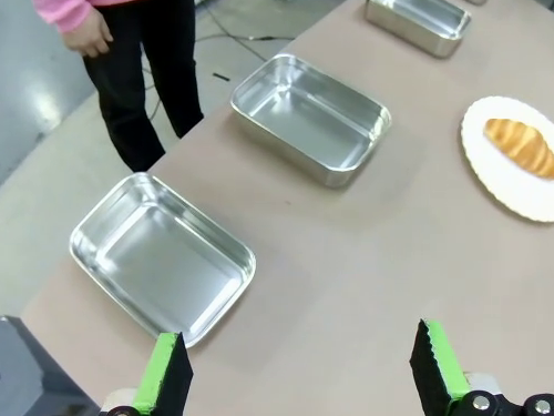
Query: What is the distance between the camera and the surface at x=43, y=181? Tell me briefly.
Result: 1.531 m or so.
Query: Given 1.6 m, is the surface at x=501, y=26 nearer the camera than that?
Result: yes
Query: Please report the distance between the lens and the surface at x=103, y=188. Tell me briefly.
Result: Roughly 1.523 m.
Query: Which is at a greater distance from the camera, the surface at x=419, y=298 or the surface at x=422, y=29? Tell me briefly.
Result: The surface at x=422, y=29, I'd say.
